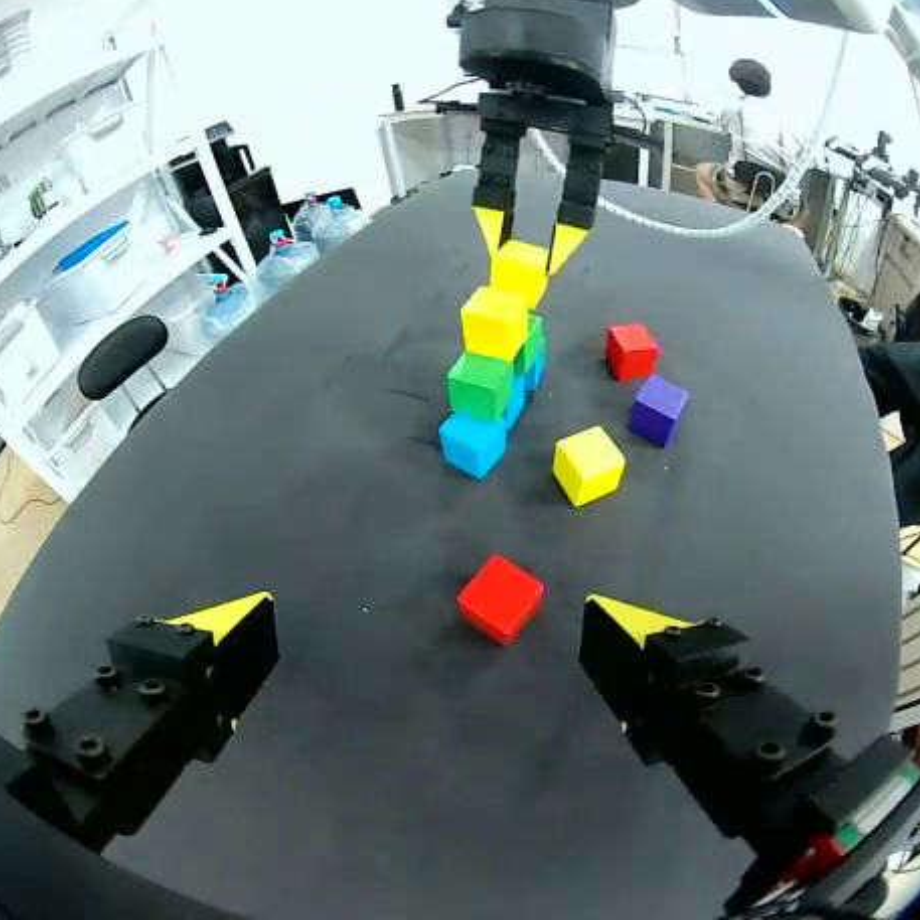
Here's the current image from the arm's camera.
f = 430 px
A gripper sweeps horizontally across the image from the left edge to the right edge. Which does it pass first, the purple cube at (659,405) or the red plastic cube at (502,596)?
the red plastic cube

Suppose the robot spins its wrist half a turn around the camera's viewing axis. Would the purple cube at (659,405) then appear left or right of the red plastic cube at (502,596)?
left

